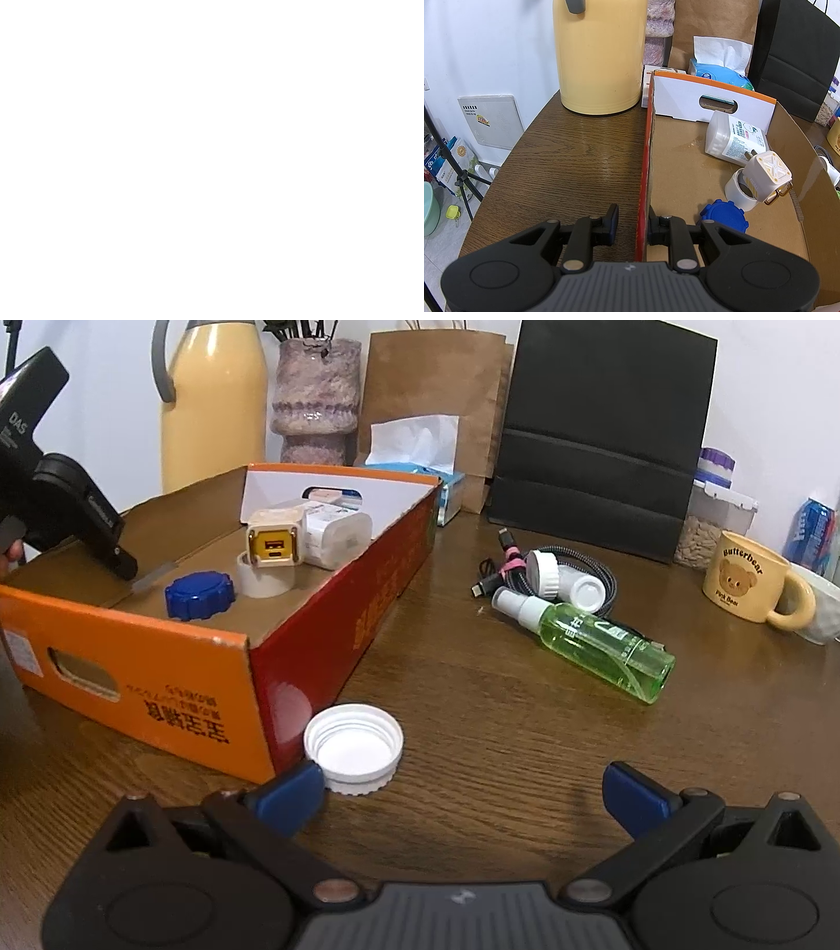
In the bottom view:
The estimated depth of the white lid located at column 353, row 746 from the camera is seventeen centimetres.
Between the vase located at column 316, row 398 and the yellow jug located at column 212, row 383, the nearer to the camera turns out to be the yellow jug.
In this photo, of the yellow mug located at column 750, row 585 and the green spray bottle located at column 587, row 638, the one closer to the camera is the green spray bottle.
Seen from the camera, the black bag located at column 601, row 435 lies at a depth of forty-seven centimetres.
In reality, the white lid located at column 353, row 746 is four centimetres wide.
